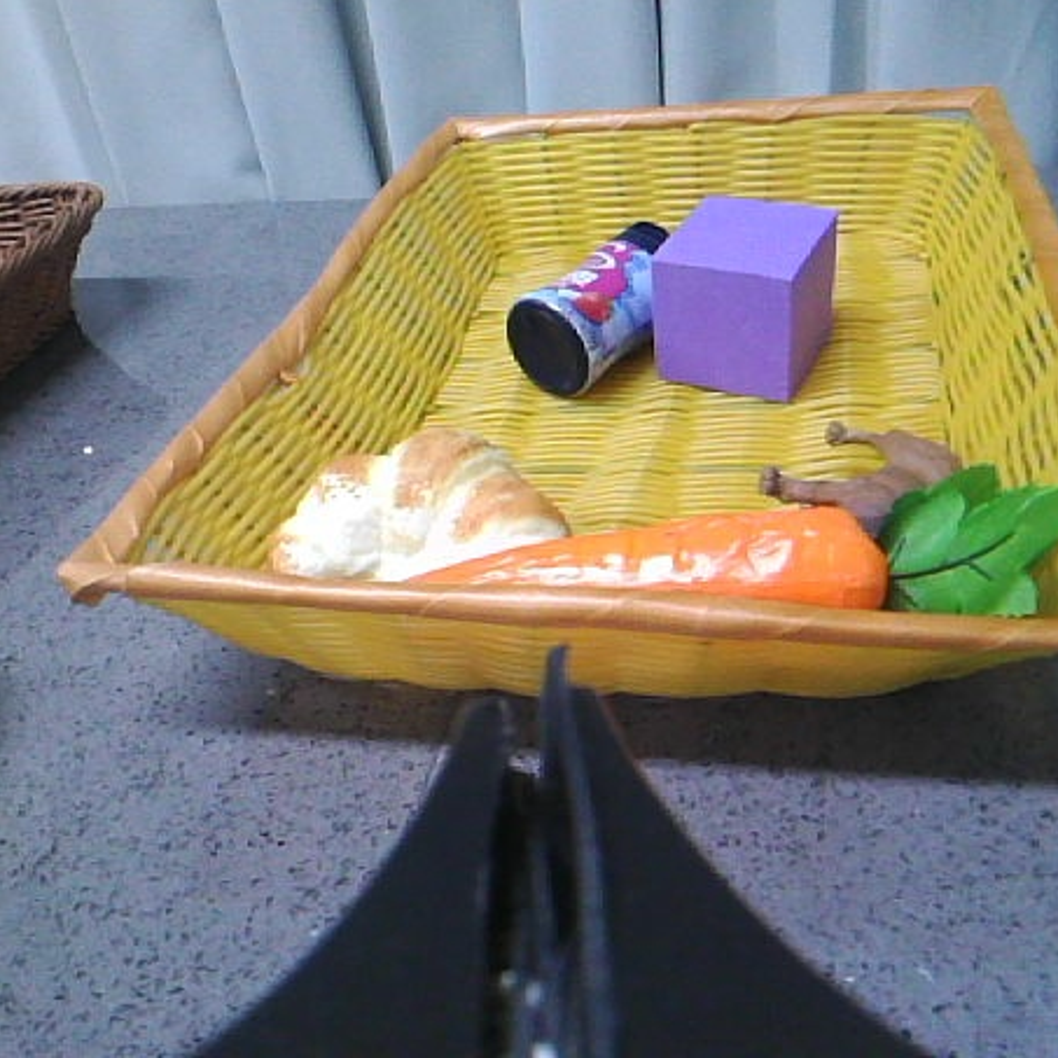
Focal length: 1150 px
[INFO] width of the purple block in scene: 75 millimeters
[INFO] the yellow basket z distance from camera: 450 millimeters
